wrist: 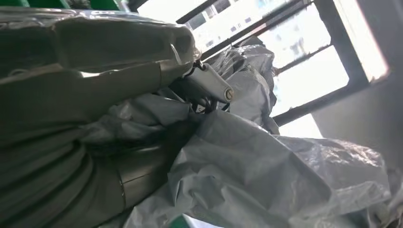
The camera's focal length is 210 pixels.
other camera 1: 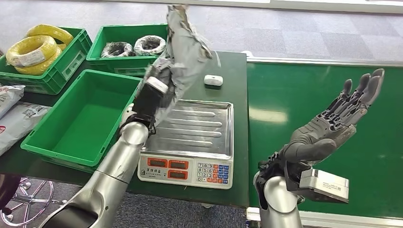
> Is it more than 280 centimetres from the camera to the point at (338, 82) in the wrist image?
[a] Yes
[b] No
b
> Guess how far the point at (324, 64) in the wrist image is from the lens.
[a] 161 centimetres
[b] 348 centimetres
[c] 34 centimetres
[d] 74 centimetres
a
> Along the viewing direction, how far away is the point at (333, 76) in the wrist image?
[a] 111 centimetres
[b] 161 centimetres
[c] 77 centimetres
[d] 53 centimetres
b
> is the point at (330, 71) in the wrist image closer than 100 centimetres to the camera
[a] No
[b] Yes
a
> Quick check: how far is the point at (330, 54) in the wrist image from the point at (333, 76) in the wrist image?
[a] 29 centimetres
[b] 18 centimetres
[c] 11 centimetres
b
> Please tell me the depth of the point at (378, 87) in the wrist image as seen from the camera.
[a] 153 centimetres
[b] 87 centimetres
a
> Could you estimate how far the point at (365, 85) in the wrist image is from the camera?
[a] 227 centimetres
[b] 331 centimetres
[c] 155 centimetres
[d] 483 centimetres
c
